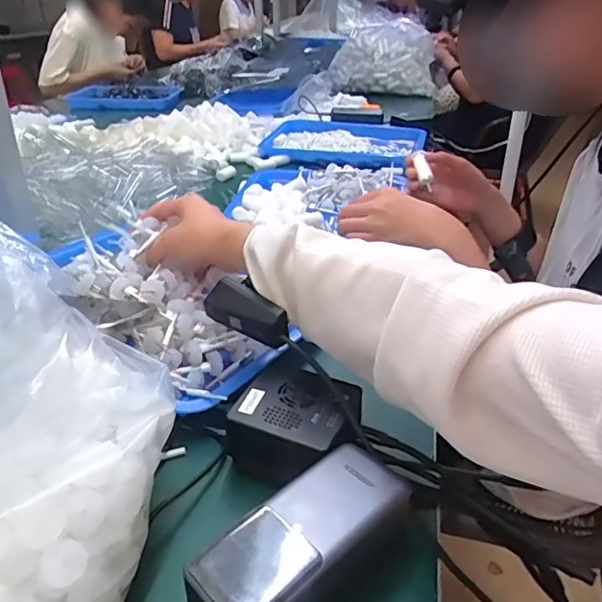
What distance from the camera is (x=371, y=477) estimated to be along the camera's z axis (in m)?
0.321

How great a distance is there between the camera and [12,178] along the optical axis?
1.744 ft

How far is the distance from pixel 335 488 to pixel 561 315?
6.14 inches

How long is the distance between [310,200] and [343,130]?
49.0 cm

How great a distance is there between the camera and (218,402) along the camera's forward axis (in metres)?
0.412

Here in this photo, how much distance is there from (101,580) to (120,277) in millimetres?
264

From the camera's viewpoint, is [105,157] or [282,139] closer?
[105,157]

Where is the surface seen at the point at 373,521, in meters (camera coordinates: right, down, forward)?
(0.040, 0.122, 0.302)

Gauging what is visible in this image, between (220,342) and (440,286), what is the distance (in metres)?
0.246

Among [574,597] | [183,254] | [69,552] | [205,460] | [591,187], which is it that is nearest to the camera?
[69,552]

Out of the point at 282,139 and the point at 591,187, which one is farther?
the point at 282,139

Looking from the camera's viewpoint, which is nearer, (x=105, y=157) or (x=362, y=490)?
(x=362, y=490)

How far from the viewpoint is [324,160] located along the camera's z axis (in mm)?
1066

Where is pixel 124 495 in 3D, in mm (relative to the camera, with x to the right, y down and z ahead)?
(-95, 104, 287)

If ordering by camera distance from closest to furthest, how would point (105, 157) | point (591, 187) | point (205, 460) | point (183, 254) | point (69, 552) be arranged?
1. point (69, 552)
2. point (205, 460)
3. point (183, 254)
4. point (591, 187)
5. point (105, 157)

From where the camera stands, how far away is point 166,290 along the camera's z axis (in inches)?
19.35

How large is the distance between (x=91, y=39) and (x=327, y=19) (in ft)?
3.115

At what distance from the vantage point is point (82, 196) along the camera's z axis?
75.3 centimetres

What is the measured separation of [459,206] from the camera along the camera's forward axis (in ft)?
2.677

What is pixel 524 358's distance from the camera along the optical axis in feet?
0.801

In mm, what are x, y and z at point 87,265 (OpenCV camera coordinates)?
(-192, -32, 478)

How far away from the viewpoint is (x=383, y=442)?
1.261ft

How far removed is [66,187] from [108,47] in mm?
1474
